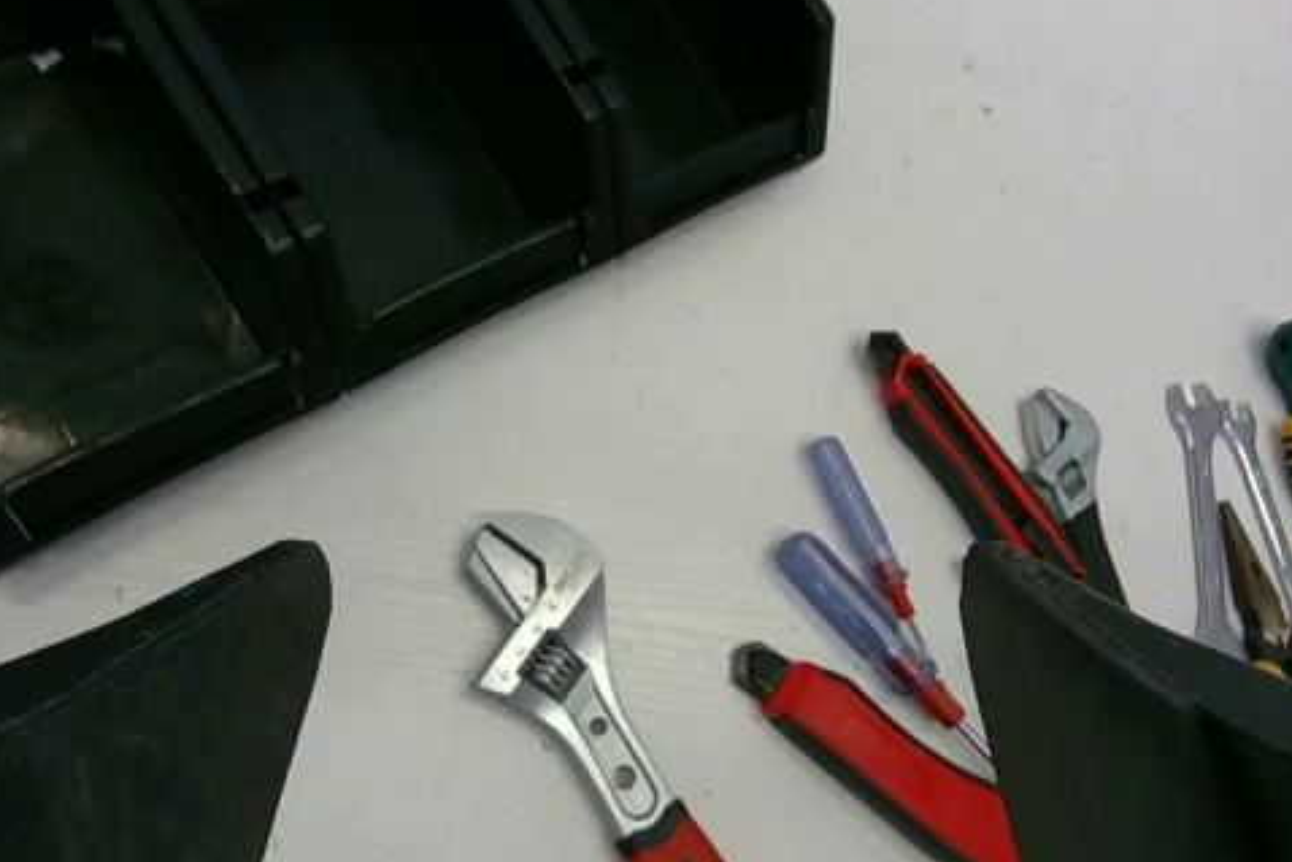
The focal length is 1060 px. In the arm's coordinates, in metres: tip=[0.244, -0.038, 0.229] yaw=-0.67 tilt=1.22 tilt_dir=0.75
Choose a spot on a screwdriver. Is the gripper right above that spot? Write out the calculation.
Screwdriver: at (812, 566)
Going straight down, the gripper lands at: (407, 693)
Error right in the image ≈ 0.156 m
Error up in the image ≈ 0.055 m
Image right, in the arm's axes = (cos(yaw), sin(yaw)) = (cos(-0.67), sin(-0.67)) = (0.784, -0.621)
Image up, in the arm's axes = (-sin(yaw), cos(yaw)) = (0.621, 0.784)
Move = error right × image right + error up × image up = 0.156 × (0.784, -0.621) + 0.055 × (0.621, 0.784) = (0.156, -0.054) m
Target = tip + move = (0.244, -0.038) + (0.156, -0.054) = (0.400, -0.092) m
Length of the move = √(0.156² + (-0.054)²) = 0.165 m
Lined up (within 0.02 m)? 0.165 ≥ 0.02, so no
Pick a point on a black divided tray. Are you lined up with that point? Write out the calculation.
Black divided tray: at (222, 93)
Going straight down, the gripper lands at: (407, 693)
Error right in the image ≈ -0.079 m
Error up in the image ≈ 0.170 m
Image right, in the arm's axes = (cos(yaw), sin(yaw)) = (cos(-0.67), sin(-0.67)) = (0.784, -0.621)
Image up, in the arm's axes = (-sin(yaw), cos(yaw)) = (0.621, 0.784)
Move = error right × image right + error up × image up = -0.079 × (0.784, -0.621) + 0.170 × (0.621, 0.784) = (0.044, 0.182) m
Target = tip + move = (0.244, -0.038) + (0.044, 0.182) = (0.288, 0.144) m
Length of the move = √(0.044² + 0.182²) = 0.187 m
Lined up (within 0.02 m)? 0.187 ≥ 0.02, so no
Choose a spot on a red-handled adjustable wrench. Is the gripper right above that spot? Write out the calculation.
Red-handled adjustable wrench: at (533, 566)
Going straight down, the gripper lands at: (407, 693)
Error right in the image ≈ 0.040 m
Error up in the image ≈ 0.046 m
Image right, in the arm's axes = (cos(yaw), sin(yaw)) = (cos(-0.67), sin(-0.67)) = (0.784, -0.621)
Image up, in the arm's axes = (-sin(yaw), cos(yaw)) = (0.621, 0.784)
Move = error right × image right + error up × image up = 0.040 × (0.784, -0.621) + 0.046 × (0.621, 0.784) = (0.060, 0.011) m
Target = tip + move = (0.244, -0.038) + (0.060, 0.011) = (0.304, -0.027) m
Length of the move = √(0.060² + 0.011²) = 0.061 m
Lined up (within 0.02 m)? 0.061 ≥ 0.02, so no
